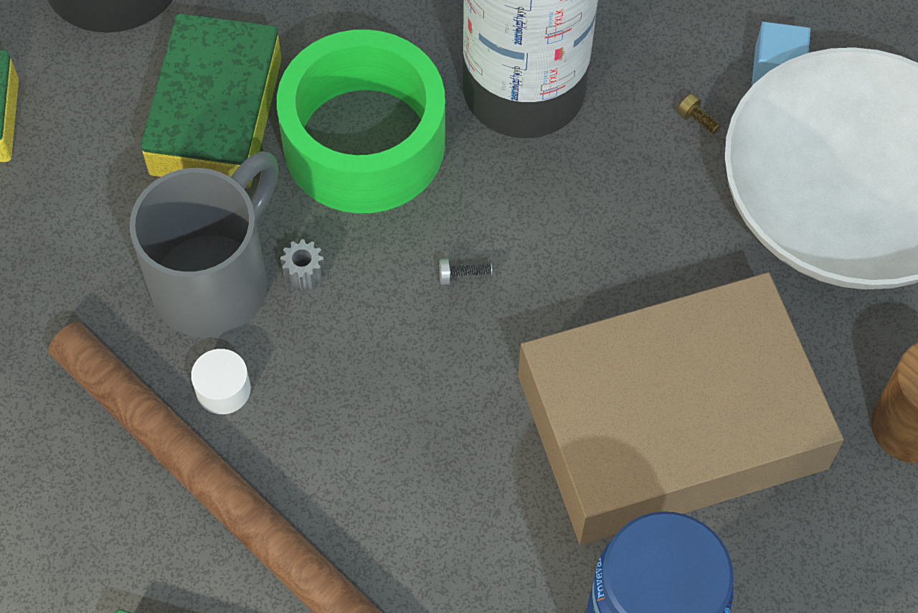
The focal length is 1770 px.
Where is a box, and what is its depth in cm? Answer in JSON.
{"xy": [677, 406], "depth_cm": 94.5}
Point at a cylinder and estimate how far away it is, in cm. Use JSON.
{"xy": [221, 381], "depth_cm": 97.6}
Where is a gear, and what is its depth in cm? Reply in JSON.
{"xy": [303, 258], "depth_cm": 102.5}
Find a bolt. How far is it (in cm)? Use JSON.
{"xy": [462, 270], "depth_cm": 102.0}
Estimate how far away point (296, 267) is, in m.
1.009
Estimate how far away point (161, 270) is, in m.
0.945
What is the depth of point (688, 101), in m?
1.066
